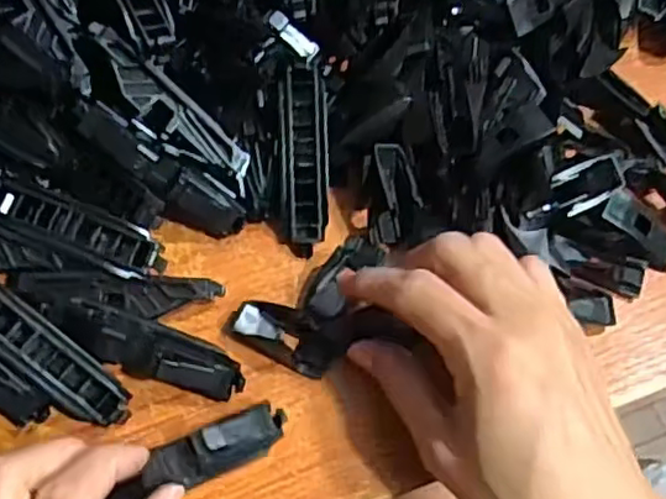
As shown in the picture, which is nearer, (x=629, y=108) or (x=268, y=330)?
(x=268, y=330)

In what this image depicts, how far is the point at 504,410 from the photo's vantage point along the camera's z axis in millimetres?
237

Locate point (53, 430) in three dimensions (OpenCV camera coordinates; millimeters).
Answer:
(-107, 69, 289)

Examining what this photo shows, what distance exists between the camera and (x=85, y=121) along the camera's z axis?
11.68 inches

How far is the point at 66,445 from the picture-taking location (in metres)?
0.249

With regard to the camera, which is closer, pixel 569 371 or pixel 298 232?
pixel 569 371

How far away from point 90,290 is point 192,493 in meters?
0.087

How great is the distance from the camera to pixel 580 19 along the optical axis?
1.196 ft

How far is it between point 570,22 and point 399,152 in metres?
0.109

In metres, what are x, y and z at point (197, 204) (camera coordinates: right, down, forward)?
(-0.055, -0.018, 0.307)

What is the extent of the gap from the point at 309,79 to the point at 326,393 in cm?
12.9

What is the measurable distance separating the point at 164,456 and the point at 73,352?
0.168 ft

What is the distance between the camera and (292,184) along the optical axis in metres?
0.322

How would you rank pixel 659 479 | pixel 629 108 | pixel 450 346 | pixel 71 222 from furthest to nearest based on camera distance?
pixel 659 479 > pixel 629 108 > pixel 71 222 > pixel 450 346

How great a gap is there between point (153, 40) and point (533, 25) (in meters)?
0.170

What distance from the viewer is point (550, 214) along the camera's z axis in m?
0.335

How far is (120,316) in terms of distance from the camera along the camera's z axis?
0.290 metres

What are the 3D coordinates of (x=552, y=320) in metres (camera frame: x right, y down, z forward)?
(0.072, 0.023, 0.256)

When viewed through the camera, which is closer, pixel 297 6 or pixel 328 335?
pixel 328 335

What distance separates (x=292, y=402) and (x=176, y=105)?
4.92 inches

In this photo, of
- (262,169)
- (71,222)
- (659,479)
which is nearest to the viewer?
(71,222)

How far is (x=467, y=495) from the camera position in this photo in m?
0.252

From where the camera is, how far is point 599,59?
1.186ft
